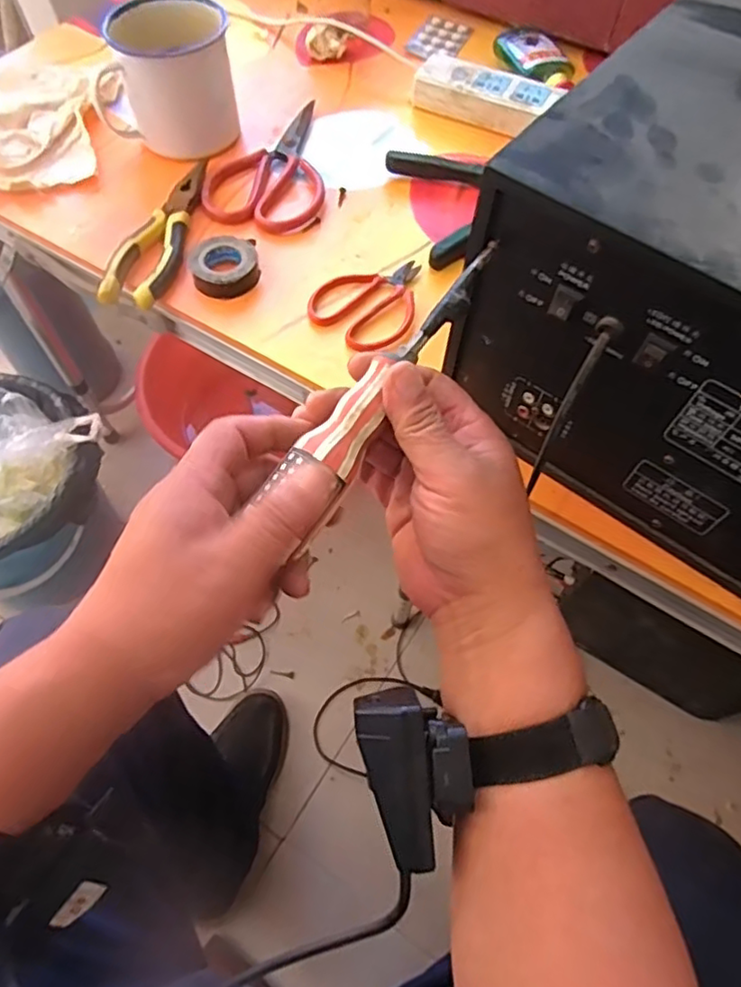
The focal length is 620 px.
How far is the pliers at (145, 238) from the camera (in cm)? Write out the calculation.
Edge pixels: (207, 160), (110, 304)
Real size across the line of sight ≈ 14.9 cm
Apparent size = sqrt((207 - 110)^2 + (304 - 160)^2) = 174 px
Depth = focal length * real size / apparent size = 620 * 14.9 / 174 = 53.1 cm
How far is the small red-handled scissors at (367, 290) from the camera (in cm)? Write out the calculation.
Edge pixels: (307, 306), (415, 306)
Real size across the line of sight ≈ 8.8 cm
Apparent size = 415 - 307 = 108 px
Depth = focal length * real size / apparent size = 620 * 8.8 / 108 = 50.5 cm
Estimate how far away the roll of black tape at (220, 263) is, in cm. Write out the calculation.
Edge pixels: (188, 268), (260, 268)
Real size across the line of sight ≈ 5.9 cm
Apparent size = 260 - 188 = 72 px
Depth = focal length * real size / apparent size = 620 * 5.9 / 72 = 50.8 cm
